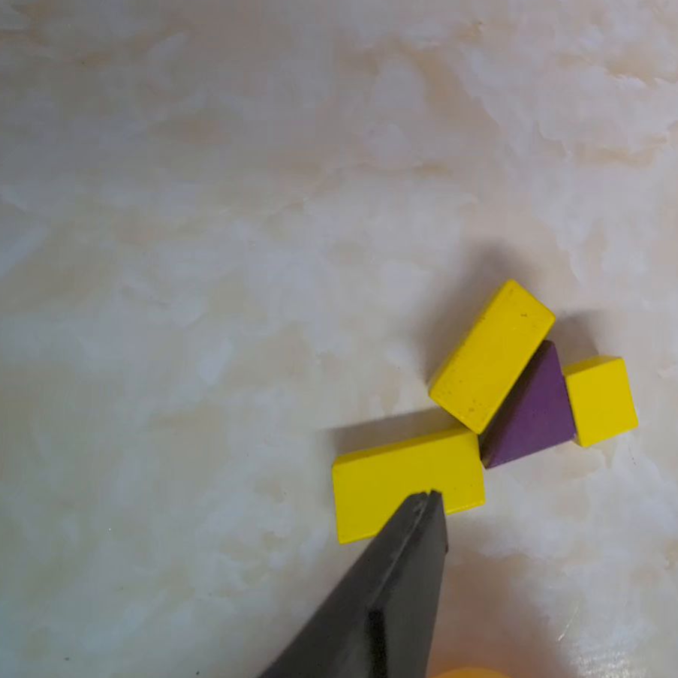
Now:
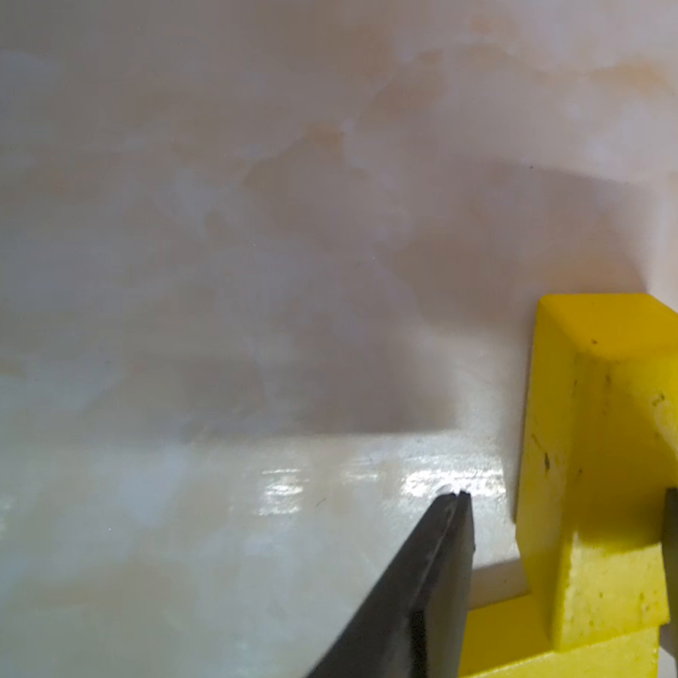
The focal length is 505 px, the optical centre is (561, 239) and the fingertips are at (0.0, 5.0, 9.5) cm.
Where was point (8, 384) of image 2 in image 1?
[159, 311]
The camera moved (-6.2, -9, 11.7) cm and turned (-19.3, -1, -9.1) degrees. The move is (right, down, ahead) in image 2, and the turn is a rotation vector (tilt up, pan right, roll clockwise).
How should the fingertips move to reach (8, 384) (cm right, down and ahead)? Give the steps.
Same point in image 1: (159, 311)
Lens distortion: small
With the camera's turn undone = (159, 311) rotated by (19.3, 1, 9.1) degrees = (169, 74)
Parallax in y = 74 - 384 = -310 px
Pixels from centre = 74 - 239 = -165 px
Depth = (focal length * move down - pixels from centre * move ahead) / parallax = (505 * (-9) - (-165) * 11.7) / (-310) = (-4545 - (-1930.5)) / (-310) = -2614.5 / (-310) = 8.4 cm
Right of the camera = (x - centre x) * depth / focal length = (8 - 561) * 8.4 / 505 = -9.2 cm
Down from the camera = (y - centre y) * depth / focal length = (384 - 239) * 8.4 / 505 = 2.4 cm
From the fingertips = (right, down, depth) - fingertips = (-9.2, 2.4, 8.4) - (0.0, 5.0, 9.5) = (-9.2, -2.6, -1.1) cm
Is that point where the fingertips would close? no
